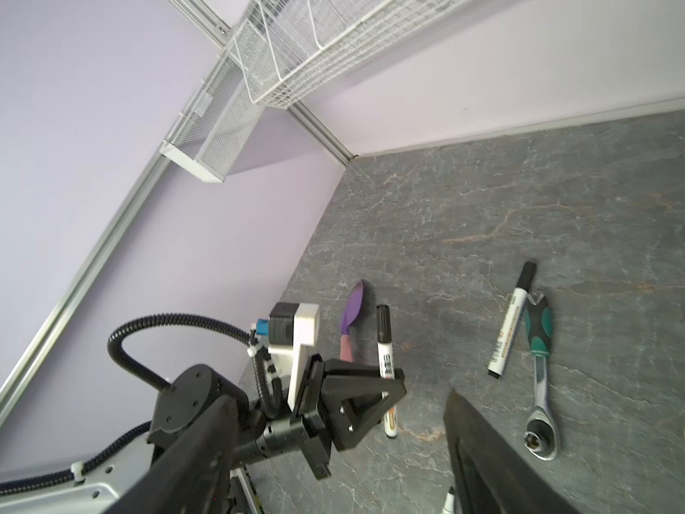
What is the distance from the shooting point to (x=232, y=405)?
96 millimetres

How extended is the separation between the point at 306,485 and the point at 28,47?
0.81 m

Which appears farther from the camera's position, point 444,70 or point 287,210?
point 287,210

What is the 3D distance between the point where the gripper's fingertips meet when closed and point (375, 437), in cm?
36.5

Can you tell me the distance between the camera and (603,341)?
0.945 ft

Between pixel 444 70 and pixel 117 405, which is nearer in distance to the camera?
pixel 444 70

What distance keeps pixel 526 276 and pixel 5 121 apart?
0.82 meters

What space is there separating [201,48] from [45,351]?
2.056 feet

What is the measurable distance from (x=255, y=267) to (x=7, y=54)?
1.784 ft

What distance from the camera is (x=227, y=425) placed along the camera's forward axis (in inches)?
3.53

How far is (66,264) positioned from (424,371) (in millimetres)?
651

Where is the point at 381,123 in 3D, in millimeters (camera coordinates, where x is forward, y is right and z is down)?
(644, 88, -282)

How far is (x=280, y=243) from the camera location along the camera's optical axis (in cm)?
75.9

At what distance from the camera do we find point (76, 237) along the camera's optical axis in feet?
1.73

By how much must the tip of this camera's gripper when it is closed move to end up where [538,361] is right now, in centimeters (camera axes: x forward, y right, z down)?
(21.3, 20.8, 5.4)

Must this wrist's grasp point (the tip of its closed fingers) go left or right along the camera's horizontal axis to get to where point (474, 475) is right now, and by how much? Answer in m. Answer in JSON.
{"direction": "right", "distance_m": 0.037}

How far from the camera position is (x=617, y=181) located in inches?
13.25

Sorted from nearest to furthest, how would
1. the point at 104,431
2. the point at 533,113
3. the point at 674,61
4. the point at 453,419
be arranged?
the point at 453,419
the point at 674,61
the point at 533,113
the point at 104,431

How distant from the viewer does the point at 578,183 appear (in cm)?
36.6

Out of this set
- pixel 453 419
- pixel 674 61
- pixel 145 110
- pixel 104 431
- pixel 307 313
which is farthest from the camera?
pixel 104 431

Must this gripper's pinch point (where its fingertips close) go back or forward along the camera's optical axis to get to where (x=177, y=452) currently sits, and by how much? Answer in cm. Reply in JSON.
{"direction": "back", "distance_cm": 2.5}

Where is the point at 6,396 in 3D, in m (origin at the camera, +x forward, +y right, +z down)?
(0.503, -0.595, 0.229)

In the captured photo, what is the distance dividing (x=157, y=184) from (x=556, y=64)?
27.69 inches

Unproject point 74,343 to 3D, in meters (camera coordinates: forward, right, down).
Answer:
(0.558, -0.526, 0.157)

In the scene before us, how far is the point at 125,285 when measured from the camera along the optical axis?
58.9 centimetres

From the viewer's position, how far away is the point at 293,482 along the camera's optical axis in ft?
1.55

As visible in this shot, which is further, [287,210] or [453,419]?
[287,210]
